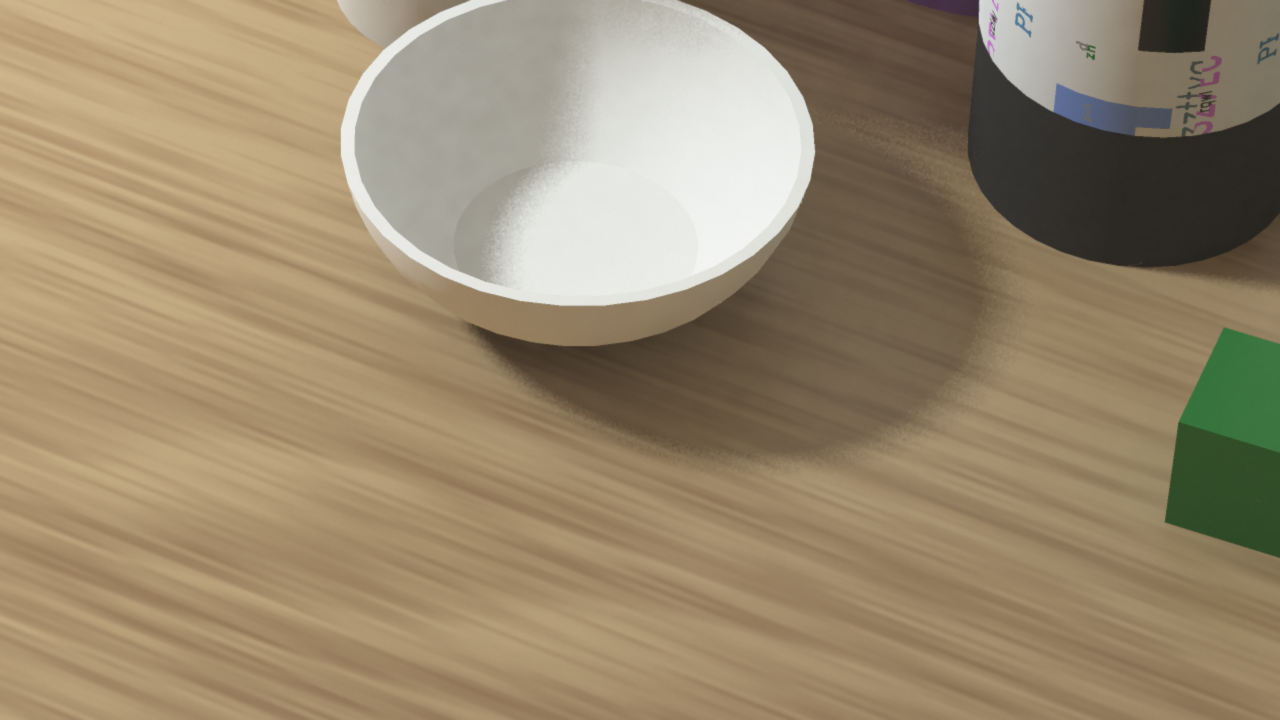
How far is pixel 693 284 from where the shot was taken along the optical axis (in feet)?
3.623

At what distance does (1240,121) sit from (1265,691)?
0.138 m

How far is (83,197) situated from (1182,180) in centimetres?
24.9

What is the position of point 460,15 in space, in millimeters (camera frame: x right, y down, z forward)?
(-41, -78, 1165)

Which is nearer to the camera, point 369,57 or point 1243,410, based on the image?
point 1243,410

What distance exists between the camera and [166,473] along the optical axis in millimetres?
1111

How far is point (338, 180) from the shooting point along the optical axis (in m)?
1.177

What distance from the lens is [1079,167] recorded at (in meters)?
1.146

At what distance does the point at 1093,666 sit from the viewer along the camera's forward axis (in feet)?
3.536

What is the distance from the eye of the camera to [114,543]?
43.16 inches

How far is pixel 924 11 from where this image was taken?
1223 mm

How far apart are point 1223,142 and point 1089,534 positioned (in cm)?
9.8

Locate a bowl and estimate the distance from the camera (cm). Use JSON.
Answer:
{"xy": [577, 163], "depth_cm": 117.7}

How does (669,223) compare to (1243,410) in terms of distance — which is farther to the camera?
(669,223)

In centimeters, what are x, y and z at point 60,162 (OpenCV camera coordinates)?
(-13.3, -4.5, 118.0)

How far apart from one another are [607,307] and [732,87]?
8.7 cm

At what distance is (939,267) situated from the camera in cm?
116.2
